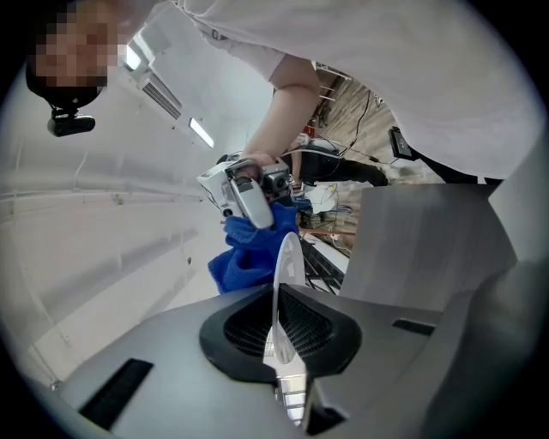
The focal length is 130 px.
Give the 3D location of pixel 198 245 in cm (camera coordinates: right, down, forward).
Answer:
(-265.9, 83.5, 414.9)

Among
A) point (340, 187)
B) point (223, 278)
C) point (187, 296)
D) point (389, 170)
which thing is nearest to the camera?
point (223, 278)

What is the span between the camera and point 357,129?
1.601 meters

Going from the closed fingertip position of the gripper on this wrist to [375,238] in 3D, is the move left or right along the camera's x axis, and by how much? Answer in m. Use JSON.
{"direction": "right", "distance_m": 0.525}

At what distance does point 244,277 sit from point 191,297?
5.481 meters

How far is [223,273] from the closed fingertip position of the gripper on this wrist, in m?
0.058

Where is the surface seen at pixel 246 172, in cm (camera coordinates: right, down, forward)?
(-4.5, -7.9, 19.9)

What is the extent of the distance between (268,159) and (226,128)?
16.223 ft

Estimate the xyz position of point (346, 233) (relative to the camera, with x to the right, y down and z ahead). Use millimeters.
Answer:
(806, 131, 1333)

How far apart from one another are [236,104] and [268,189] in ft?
15.087

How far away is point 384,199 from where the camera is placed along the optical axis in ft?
1.764

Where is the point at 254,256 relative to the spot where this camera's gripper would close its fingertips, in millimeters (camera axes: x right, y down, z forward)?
(-28, -19, 13)

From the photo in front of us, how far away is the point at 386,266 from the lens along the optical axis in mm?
485

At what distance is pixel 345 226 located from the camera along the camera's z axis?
2.060 m

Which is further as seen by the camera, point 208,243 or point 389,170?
point 208,243

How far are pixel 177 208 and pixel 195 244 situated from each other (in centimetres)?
159.7

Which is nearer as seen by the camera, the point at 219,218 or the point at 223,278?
the point at 223,278

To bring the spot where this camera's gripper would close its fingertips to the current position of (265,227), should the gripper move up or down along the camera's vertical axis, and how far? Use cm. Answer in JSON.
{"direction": "up", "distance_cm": 4.7}

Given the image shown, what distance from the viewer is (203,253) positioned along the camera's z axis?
4218mm

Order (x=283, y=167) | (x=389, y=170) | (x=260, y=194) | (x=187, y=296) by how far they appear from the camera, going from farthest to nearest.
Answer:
(x=187, y=296), (x=389, y=170), (x=283, y=167), (x=260, y=194)

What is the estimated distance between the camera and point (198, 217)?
402.7 cm

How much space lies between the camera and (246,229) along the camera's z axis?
0.136 metres

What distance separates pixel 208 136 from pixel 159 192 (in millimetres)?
1686

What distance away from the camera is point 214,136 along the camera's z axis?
145.03 inches

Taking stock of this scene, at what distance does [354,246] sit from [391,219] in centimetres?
31.4

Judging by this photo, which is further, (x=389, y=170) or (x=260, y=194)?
(x=389, y=170)

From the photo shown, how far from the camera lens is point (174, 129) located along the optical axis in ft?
6.635
